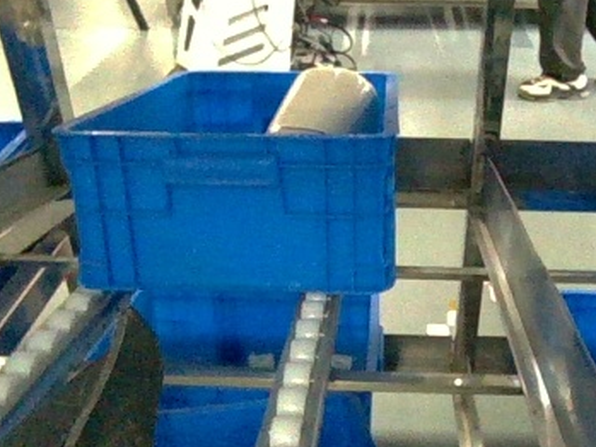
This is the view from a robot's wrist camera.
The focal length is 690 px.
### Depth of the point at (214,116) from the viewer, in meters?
1.040

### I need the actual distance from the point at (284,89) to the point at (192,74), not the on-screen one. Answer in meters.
0.138

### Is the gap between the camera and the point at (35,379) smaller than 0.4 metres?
No

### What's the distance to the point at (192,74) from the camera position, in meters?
1.038

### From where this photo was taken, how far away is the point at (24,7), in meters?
0.964

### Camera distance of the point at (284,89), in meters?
1.018

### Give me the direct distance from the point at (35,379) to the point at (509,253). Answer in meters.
0.494

